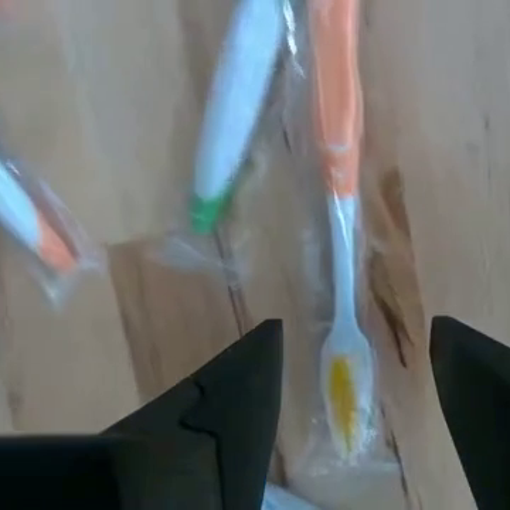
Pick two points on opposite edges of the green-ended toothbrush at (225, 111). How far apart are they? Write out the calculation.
True size ≈ 1.5 cm
Endpoints: (205, 106), (259, 121)
Size in the image = √((259 - 205)² + (121 - 106)²) = 56 px
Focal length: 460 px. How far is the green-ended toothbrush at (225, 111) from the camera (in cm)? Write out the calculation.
Depth = focal length · true size / size in the image = 460 · 1.5 / 56 = 12.3 cm
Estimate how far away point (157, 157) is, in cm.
12.9
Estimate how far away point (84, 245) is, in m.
0.14
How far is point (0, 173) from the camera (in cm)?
13.7
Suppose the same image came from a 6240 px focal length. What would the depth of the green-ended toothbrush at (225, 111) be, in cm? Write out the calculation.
Depth = focal length · true size / size in the image = 6240 · 1.5 / 56 = 167.1 cm
